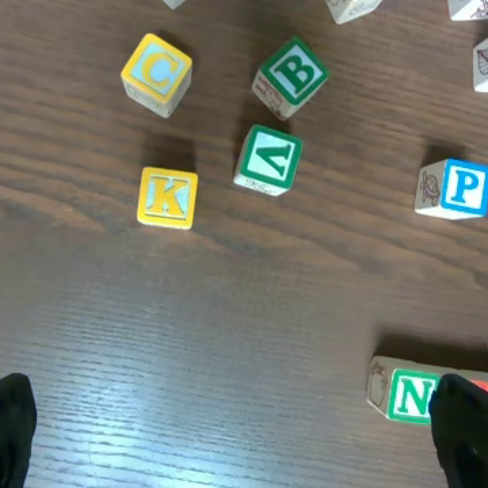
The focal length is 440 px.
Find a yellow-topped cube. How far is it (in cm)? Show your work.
Pixel: (167, 189)
Edges: (164, 225), (171, 169)
Size in the image = sqrt((171 - 164)^2 + (225 - 169)^2) = 56 px
Physical size ≈ 3.1 cm
Depth = focal length * physical size / size in the image = 440 * 3.1 / 56 = 24.4 cm
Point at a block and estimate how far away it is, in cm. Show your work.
Pixel: (155, 75)
Edges: (140, 104), (175, 47)
Size in the image = sqrt((175 - 140)^2 + (104 - 47)^2) = 67 px
Physical size ≈ 3.7 cm
Depth = focal length * physical size / size in the image = 440 * 3.7 / 67 = 24.3 cm
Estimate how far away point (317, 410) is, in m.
0.279
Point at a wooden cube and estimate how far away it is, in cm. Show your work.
Pixel: (290, 79)
Edges: (263, 102), (314, 56)
Size in the image = sqrt((314 - 263)^2 + (102 - 56)^2) = 69 px
Physical size ≈ 3.9 cm
Depth = focal length * physical size / size in the image = 440 * 3.9 / 69 = 24.9 cm
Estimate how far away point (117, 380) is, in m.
0.265
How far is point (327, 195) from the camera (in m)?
0.281
